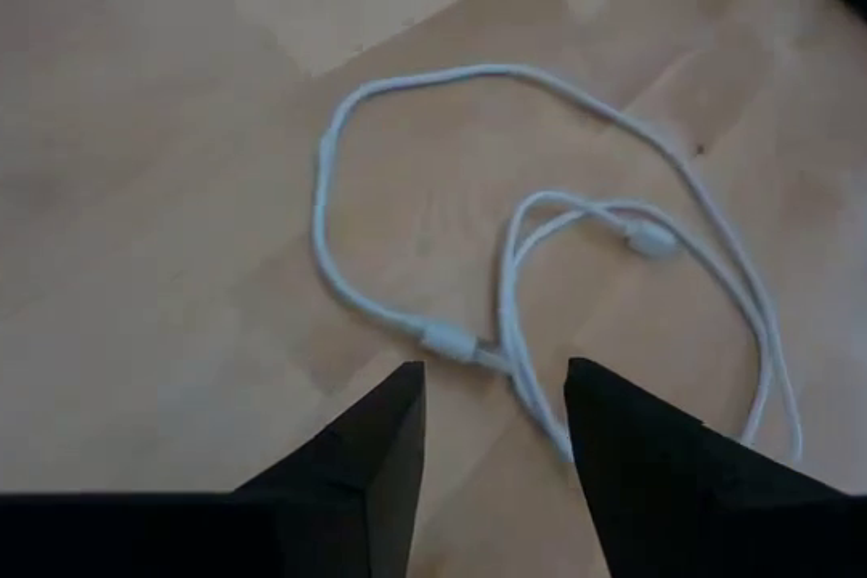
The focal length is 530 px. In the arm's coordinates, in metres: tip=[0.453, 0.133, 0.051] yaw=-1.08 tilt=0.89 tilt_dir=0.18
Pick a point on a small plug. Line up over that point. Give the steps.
Small plug: pixel (448, 341)
Spot straight below the gripper: (429, 426)
Offset right in the image ≈ 0.003 m
Offset up in the image ≈ 0.023 m
Image right, in the arm's axes = (cos(yaw), sin(yaw)) = (cos(-1.08), sin(-1.08)) = (0.471, -0.882)
Image up, in the arm's axes = (-sin(yaw), cos(yaw)) = (0.882, 0.471)
Move = offset right × image right + offset up × image up = 0.003 × (0.471, -0.882) + 0.023 × (0.882, 0.471) = (0.022, 0.008) m
Target = tip + move = (0.453, 0.133) + (0.022, 0.008) = (0.475, 0.141) m
Length of the move = √(0.022² + 0.008²) = 0.023 m
Lined up before moving (within 0.02 m)? 0.023 ≥ 0.02, so no
